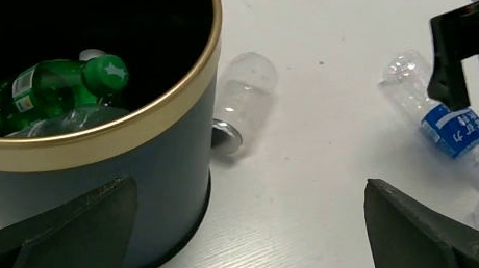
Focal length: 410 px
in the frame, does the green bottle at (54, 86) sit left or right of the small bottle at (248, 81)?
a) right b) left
b) left
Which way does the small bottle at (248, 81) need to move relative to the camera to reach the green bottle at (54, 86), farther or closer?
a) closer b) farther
a) closer
